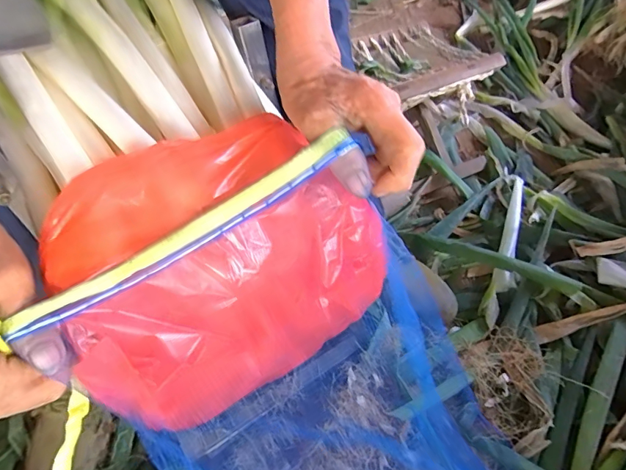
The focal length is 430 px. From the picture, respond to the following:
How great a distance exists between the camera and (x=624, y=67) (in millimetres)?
1100

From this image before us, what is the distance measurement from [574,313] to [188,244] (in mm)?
582

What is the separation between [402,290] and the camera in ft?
2.182

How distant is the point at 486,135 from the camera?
967 mm

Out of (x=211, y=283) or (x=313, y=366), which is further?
(x=313, y=366)

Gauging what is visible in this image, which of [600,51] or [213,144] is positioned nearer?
[213,144]

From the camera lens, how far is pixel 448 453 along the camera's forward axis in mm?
499

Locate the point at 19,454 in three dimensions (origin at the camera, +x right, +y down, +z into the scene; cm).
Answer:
(-40.0, 30.0, 62.9)

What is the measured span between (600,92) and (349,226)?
1.079 metres

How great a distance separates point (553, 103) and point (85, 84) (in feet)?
3.317

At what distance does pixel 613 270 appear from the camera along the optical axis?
2.033 ft

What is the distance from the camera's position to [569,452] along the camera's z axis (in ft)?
1.605

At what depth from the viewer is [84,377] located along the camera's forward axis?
0.318m

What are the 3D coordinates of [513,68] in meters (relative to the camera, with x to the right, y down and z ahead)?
(0.558, -0.462, 1.168)

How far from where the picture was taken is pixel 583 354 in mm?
563

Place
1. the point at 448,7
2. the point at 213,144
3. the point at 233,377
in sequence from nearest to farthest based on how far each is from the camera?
the point at 213,144 < the point at 233,377 < the point at 448,7

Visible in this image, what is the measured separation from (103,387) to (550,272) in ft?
1.977

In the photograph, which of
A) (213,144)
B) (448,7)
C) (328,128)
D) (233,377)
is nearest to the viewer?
(328,128)

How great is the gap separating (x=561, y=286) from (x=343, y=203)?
0.451 metres

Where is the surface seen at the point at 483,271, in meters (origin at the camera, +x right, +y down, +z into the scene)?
(0.287, 0.061, 0.707)

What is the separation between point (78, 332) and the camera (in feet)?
0.974

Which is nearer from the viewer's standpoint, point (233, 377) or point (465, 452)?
point (233, 377)

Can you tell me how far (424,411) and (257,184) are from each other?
1.342 ft
